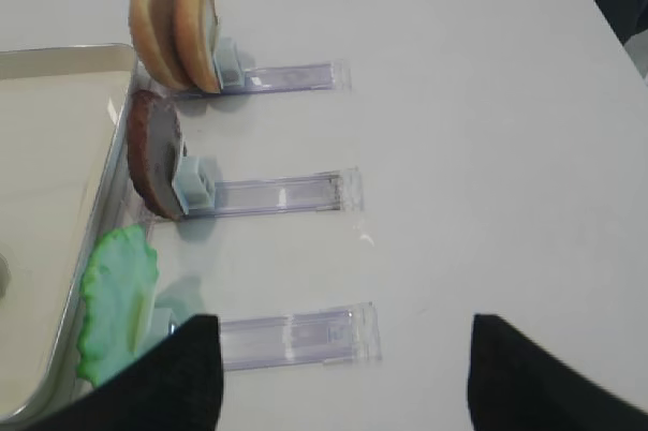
How far across, left or right, is the lettuce seen at (113, 306) from the jaws? A rough figure will do.
left by 0.12 metres
From the fingertips, how far forward (along the gripper axis) is the lettuce seen at (113, 306)? A rough figure will do.
0.14 metres
